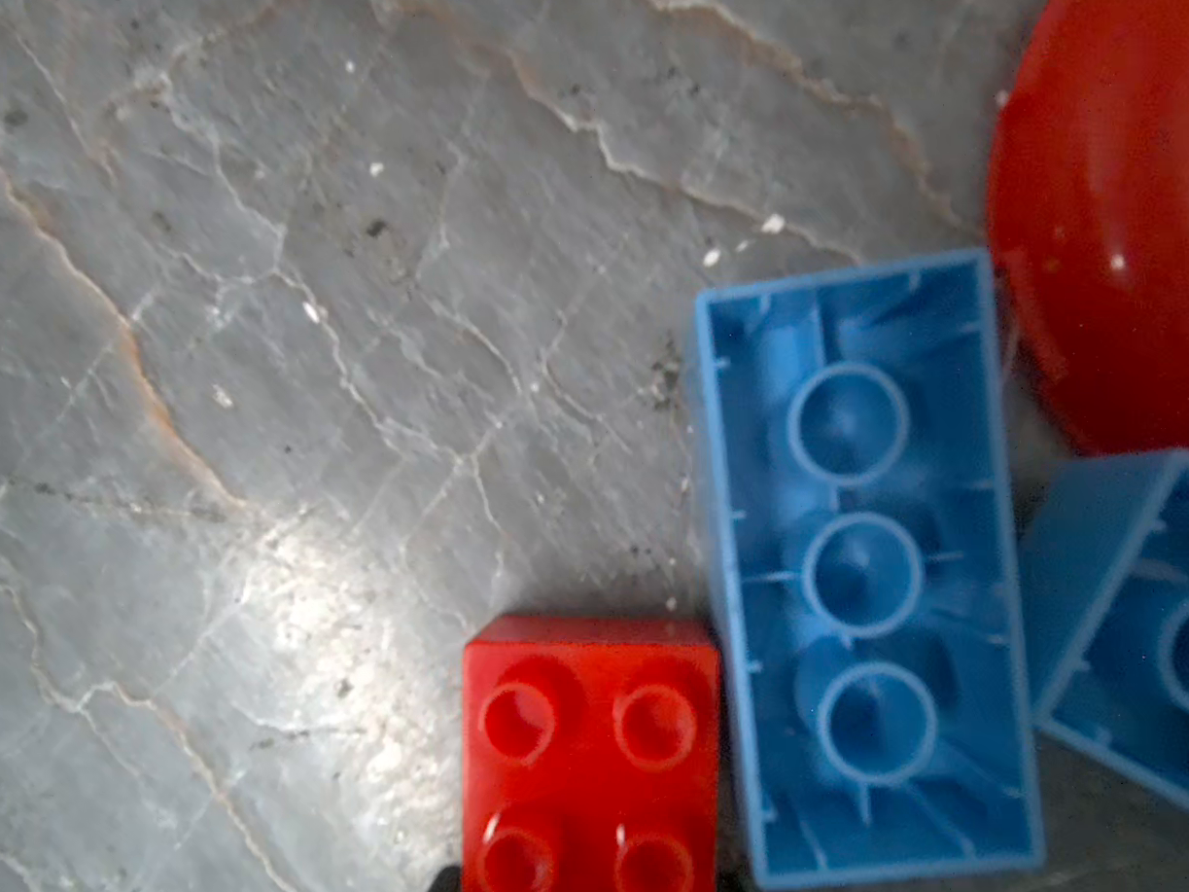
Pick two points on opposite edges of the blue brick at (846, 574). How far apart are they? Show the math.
Physical size ≈ 3.2 cm
Endpoints: (712, 587), (1013, 558)
Size in the image = √((1013 − 712)² + (587 − 558)²) = 302 px
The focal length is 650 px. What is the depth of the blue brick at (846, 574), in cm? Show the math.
Distance from the camera = focal length × physical size ÷ size in the image = 650 × 3.2 ÷ 302 = 6.9 cm
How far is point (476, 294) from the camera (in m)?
0.10
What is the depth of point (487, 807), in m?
0.08
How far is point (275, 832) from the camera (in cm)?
10.4
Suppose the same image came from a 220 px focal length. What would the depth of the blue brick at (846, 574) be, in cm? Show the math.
Distance from the camera = focal length × physical size ÷ size in the image = 220 × 3.2 ÷ 302 = 2.3 cm
